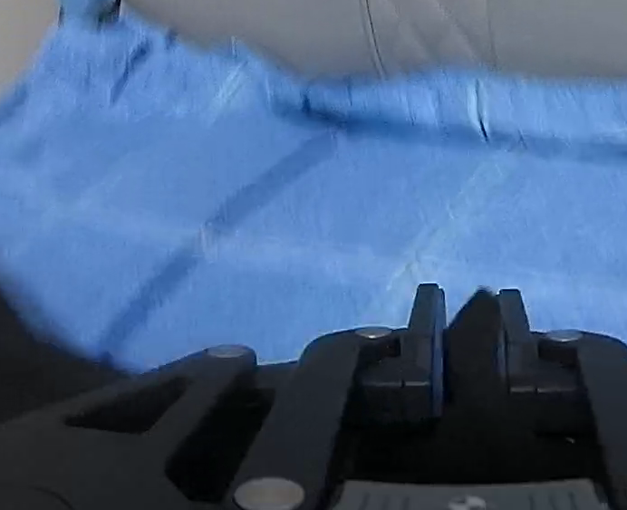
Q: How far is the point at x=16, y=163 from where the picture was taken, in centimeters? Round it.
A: 41
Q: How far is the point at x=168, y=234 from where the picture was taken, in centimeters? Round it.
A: 30
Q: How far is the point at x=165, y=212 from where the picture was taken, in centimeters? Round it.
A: 32
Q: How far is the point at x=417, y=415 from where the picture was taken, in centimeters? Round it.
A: 9
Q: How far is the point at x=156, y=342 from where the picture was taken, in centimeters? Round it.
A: 24
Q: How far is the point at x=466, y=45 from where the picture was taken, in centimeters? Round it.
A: 35
